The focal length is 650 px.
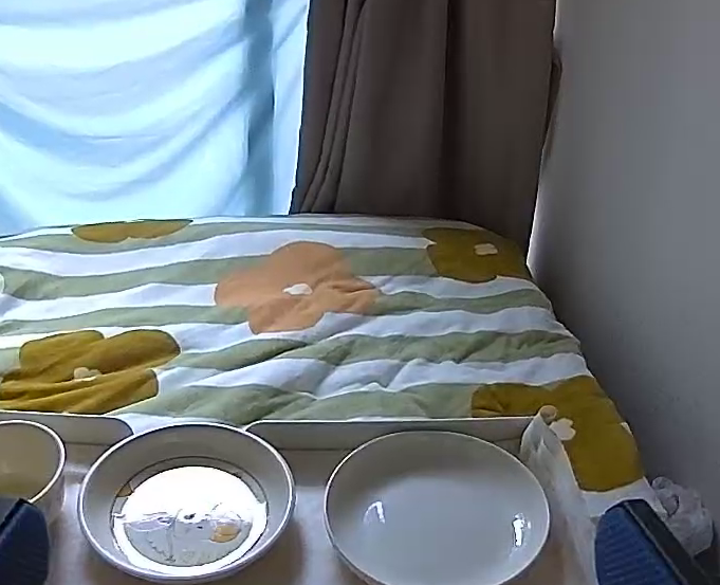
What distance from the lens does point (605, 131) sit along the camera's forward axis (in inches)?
43.45

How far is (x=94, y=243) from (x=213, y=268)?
0.267 m

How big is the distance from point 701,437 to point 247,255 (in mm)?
827

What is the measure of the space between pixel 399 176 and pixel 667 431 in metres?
0.809

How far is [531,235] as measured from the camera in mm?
1473

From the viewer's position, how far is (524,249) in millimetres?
1475

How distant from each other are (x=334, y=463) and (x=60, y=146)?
1.262m

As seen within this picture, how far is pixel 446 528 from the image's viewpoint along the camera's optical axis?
462mm

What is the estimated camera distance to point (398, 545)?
1.463ft

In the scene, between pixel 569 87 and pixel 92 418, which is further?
pixel 569 87

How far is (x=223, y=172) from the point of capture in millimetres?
1557

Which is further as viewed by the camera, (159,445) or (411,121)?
(411,121)

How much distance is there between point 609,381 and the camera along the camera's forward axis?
1.108 metres

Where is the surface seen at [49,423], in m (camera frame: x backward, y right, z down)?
(-0.505, -0.267, 0.112)

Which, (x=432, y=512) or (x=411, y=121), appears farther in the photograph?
(x=411, y=121)

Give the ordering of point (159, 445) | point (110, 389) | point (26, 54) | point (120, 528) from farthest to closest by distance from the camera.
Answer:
1. point (26, 54)
2. point (110, 389)
3. point (159, 445)
4. point (120, 528)

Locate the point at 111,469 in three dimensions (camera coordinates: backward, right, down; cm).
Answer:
(-48.0, -19.9, 14.2)

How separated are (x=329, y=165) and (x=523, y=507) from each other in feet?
3.494

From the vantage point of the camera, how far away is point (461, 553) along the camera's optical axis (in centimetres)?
44.0

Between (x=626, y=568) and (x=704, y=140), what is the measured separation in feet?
2.874

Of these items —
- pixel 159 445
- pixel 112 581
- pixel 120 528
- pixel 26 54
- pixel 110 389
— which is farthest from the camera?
pixel 26 54

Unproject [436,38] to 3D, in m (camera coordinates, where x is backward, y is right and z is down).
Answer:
(-1.304, 0.167, -0.541)

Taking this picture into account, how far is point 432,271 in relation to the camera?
3.818 ft
